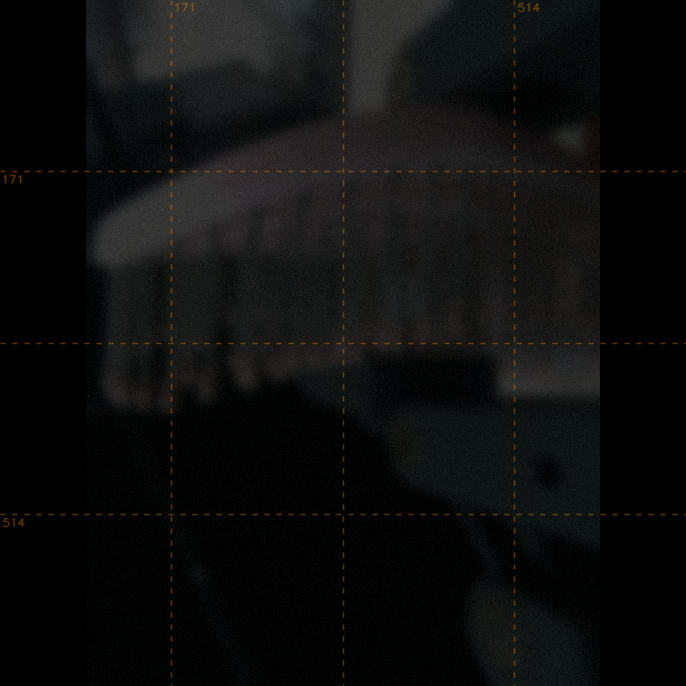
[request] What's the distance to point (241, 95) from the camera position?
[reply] roughly 1.73 m
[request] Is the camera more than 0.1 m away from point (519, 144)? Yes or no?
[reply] no
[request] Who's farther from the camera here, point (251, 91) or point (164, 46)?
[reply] point (164, 46)
